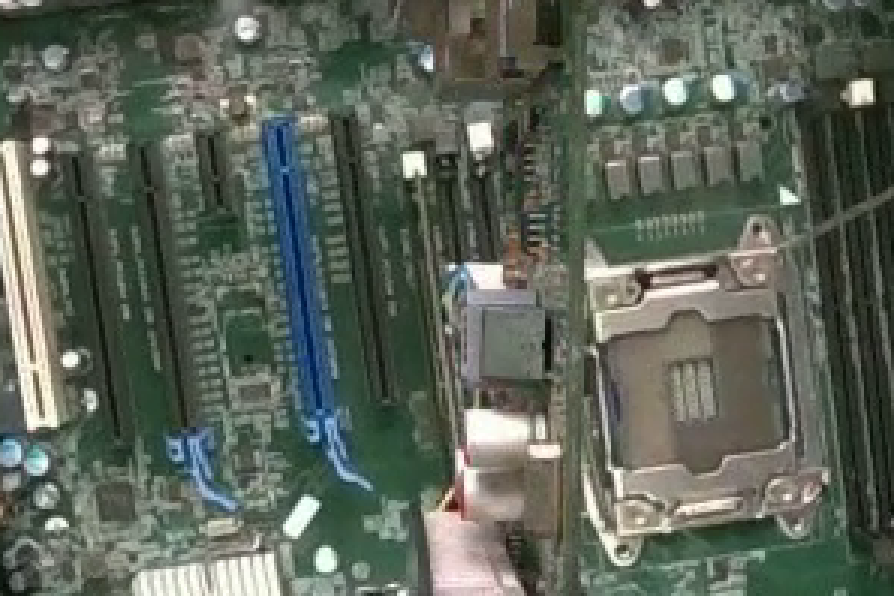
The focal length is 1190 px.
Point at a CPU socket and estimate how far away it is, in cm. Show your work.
Location: (702, 410)
Opposite edges: (677, 259), (714, 521)
Apparent size = sqrt((714 - 677)**2 + (521 - 259)**2) = 265 px
Actual size ~ 8.2 cm
Depth = focal length * actual size / apparent size = 1190 * 8.2 / 265 = 36.8 cm
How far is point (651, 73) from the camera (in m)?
0.365
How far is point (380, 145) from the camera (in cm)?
36.1
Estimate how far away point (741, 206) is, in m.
0.367
